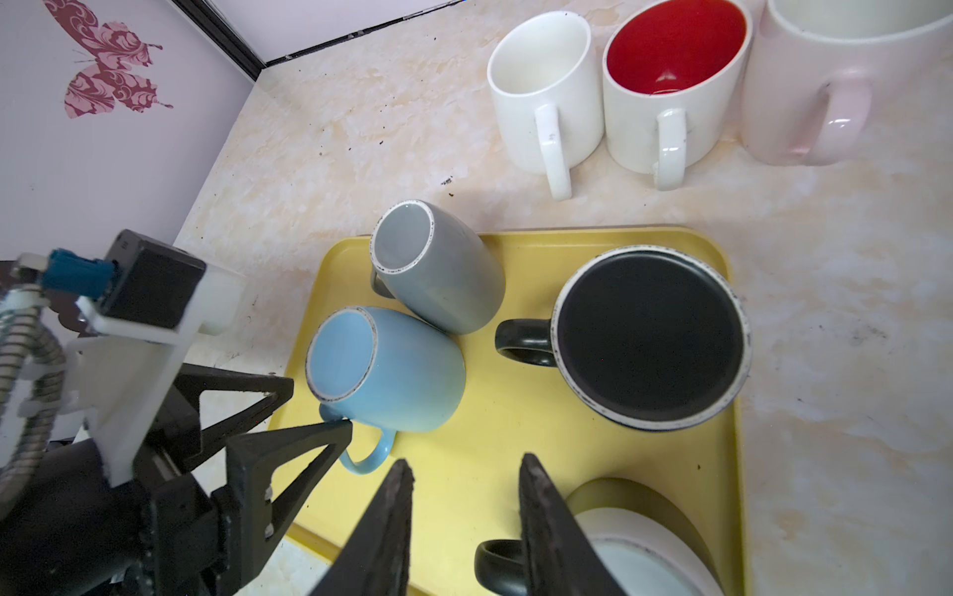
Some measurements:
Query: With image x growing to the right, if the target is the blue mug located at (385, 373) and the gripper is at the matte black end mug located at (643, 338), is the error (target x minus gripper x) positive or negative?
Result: negative
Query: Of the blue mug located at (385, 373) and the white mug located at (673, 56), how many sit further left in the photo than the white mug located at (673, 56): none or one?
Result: one
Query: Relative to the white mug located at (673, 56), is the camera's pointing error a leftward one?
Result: yes
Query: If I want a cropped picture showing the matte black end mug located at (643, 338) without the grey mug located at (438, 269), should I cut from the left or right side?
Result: left
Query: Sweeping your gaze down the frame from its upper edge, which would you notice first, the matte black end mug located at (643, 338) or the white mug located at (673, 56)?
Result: the white mug
